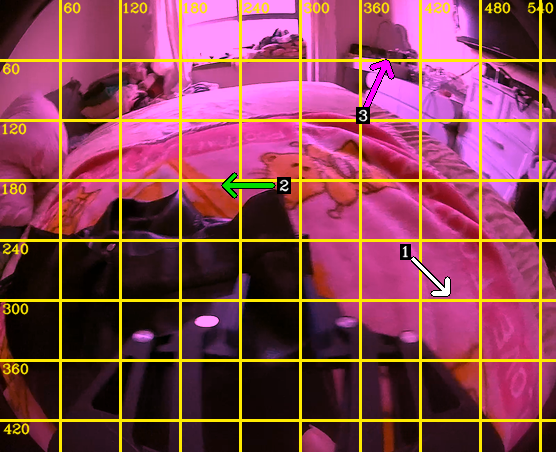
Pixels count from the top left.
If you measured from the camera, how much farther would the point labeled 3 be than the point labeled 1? About 1099 mm.
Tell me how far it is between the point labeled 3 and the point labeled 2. About 1991 mm.
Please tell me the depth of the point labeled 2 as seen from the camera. About 319 mm.
